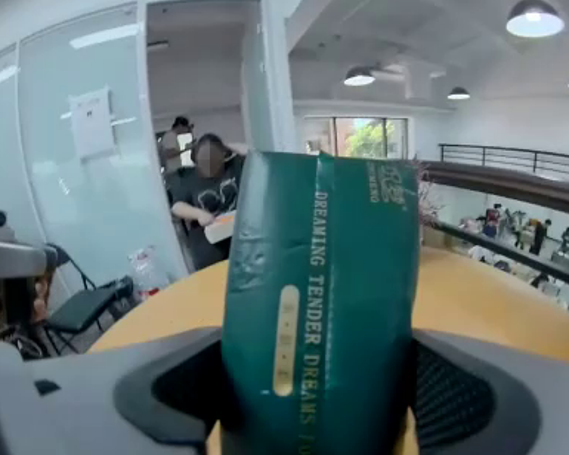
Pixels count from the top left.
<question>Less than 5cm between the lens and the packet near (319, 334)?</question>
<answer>No.</answer>
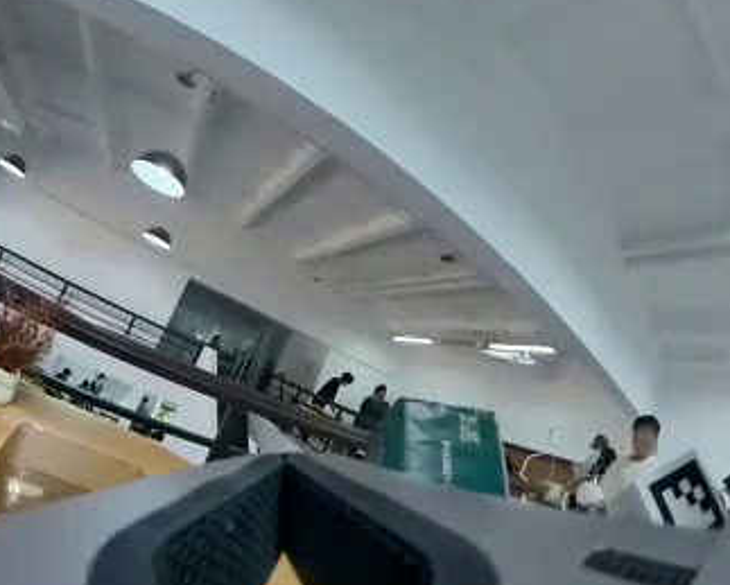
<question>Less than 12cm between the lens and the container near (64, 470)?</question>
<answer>No.</answer>
